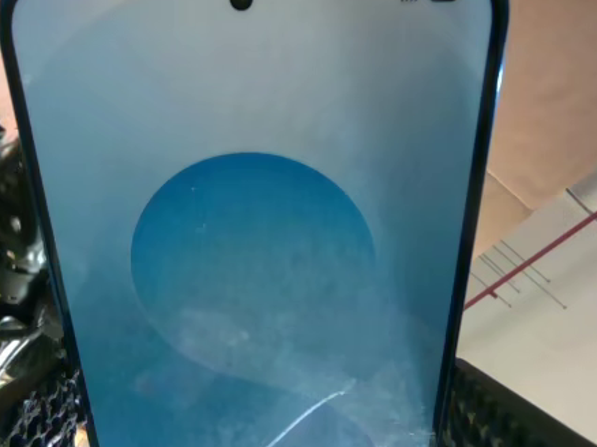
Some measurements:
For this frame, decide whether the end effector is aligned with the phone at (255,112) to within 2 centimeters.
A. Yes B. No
B
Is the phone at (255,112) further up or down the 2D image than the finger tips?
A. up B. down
A
